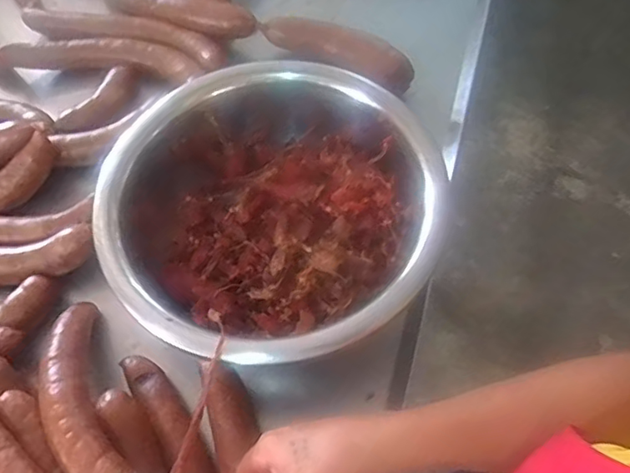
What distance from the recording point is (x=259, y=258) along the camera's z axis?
51.5 cm

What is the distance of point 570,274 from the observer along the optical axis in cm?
166.5

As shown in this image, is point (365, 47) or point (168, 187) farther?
point (365, 47)

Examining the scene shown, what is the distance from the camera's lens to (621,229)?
1.691 m

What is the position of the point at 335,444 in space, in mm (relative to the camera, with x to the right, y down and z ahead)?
(13, 125, 344)

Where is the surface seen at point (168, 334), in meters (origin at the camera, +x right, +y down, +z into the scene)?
(-0.109, 0.073, 0.420)

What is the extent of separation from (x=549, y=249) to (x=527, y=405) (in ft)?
4.637

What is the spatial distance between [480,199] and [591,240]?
35.4cm

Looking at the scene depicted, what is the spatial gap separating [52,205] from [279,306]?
1.037ft

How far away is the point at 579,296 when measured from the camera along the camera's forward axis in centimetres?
141.1

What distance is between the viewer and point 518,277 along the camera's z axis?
5.411 feet

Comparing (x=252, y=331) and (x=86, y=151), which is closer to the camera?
(x=252, y=331)

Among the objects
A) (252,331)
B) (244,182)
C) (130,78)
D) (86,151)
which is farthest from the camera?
(130,78)

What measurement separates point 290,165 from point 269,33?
0.208 metres

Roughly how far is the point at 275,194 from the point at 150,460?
255mm

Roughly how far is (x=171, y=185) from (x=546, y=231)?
1.366m

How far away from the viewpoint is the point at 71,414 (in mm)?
415

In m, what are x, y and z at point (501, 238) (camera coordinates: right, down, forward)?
(0.533, 0.006, 1.641)

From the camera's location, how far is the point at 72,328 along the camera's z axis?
481 millimetres

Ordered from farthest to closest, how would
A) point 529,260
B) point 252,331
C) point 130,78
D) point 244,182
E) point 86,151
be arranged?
point 529,260
point 130,78
point 86,151
point 244,182
point 252,331

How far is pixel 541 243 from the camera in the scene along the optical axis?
1660 millimetres

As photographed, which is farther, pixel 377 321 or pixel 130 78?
pixel 130 78

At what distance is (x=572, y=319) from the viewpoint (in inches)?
55.18
